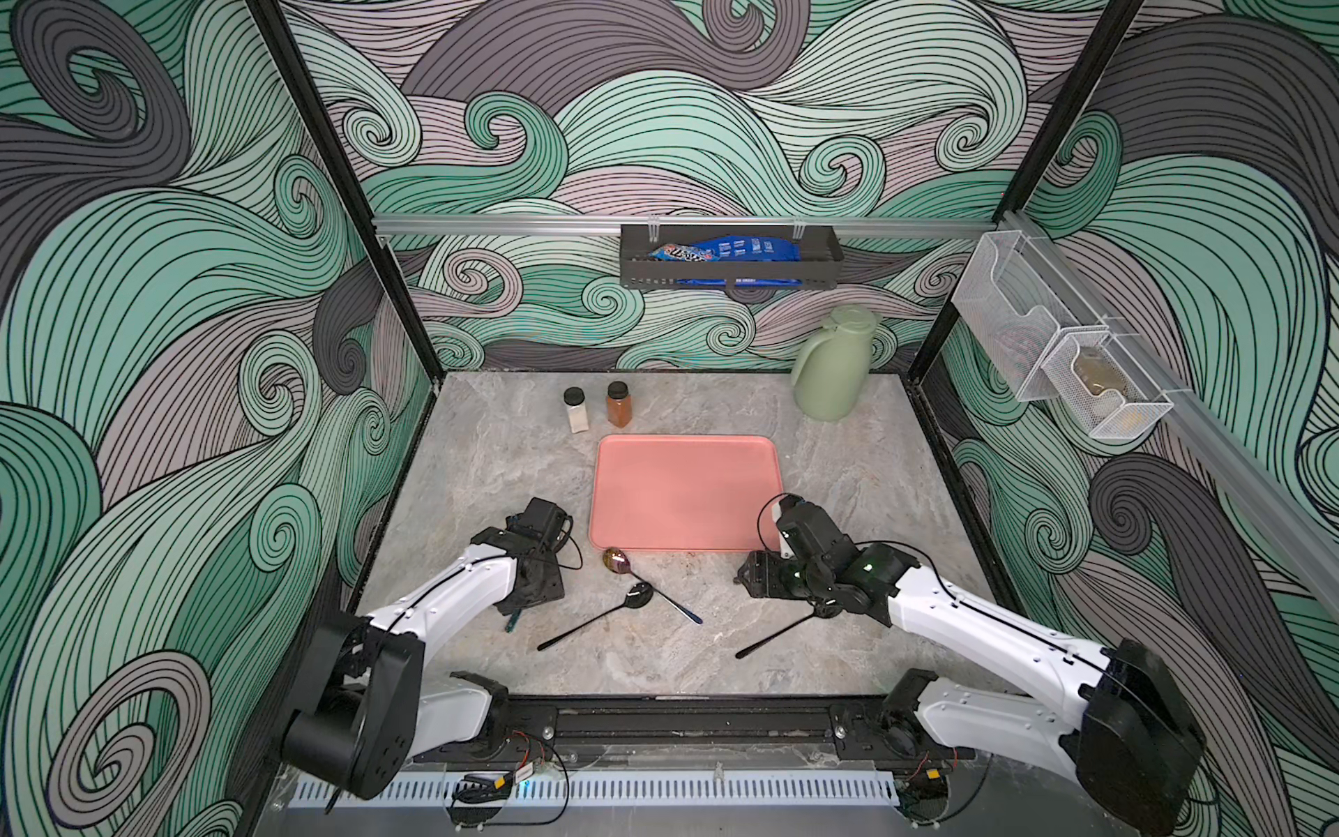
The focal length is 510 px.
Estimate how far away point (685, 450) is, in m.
1.102
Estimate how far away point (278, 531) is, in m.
0.756
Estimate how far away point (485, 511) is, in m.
0.988
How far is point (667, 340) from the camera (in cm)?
121.1
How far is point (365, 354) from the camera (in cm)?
98.7
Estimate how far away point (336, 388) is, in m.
0.895
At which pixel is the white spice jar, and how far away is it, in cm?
(574, 396), 105.9 cm
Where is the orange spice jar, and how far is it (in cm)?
(619, 401), 107.7 cm
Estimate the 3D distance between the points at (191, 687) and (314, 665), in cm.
35.3
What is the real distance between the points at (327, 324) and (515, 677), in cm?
67.0
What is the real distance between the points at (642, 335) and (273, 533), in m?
0.781
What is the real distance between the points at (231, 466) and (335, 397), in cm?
24.3
